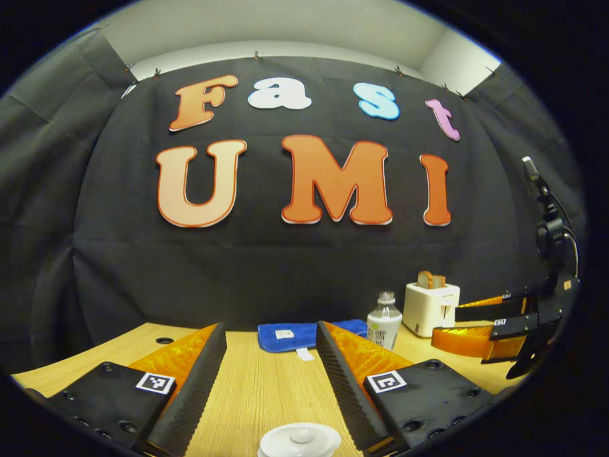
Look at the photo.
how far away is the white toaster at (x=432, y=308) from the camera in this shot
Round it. ~46 cm
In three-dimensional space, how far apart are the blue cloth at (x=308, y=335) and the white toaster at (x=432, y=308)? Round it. ~36 cm
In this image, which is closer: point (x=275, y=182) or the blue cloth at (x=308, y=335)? The blue cloth at (x=308, y=335)
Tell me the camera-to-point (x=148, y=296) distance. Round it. ~53 cm
